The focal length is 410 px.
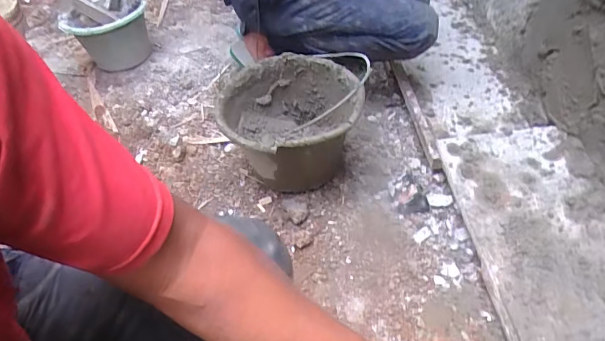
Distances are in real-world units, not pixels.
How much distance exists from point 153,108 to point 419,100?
2.430 ft

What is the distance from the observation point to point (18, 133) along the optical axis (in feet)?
0.796

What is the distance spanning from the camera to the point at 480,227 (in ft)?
2.681

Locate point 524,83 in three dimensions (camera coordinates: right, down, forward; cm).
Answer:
(58.5, -23.1, 109.5)

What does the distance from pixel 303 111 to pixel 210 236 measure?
0.709 metres

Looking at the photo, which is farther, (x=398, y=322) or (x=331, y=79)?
(x=331, y=79)

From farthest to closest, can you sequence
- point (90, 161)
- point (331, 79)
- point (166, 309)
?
point (331, 79) → point (166, 309) → point (90, 161)

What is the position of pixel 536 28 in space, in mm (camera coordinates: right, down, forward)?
(641, -390, 1137)

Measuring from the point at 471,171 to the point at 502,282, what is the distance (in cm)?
26.3

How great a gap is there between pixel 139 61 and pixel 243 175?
58.0cm

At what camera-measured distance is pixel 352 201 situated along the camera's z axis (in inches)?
37.68

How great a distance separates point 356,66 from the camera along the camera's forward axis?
0.907 meters

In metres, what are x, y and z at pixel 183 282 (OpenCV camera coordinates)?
(-0.102, 0.096, 0.357)

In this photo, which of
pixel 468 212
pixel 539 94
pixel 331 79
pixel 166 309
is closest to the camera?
pixel 166 309

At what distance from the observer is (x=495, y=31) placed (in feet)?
4.296

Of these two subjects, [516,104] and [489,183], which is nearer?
[489,183]

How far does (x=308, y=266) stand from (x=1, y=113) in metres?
0.677

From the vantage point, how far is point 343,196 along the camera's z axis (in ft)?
3.148

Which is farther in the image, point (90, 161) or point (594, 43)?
point (594, 43)

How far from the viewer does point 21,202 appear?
10.09 inches

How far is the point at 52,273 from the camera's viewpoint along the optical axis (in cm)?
45.5

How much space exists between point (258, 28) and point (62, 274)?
83.3 cm

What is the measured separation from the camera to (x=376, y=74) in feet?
4.130
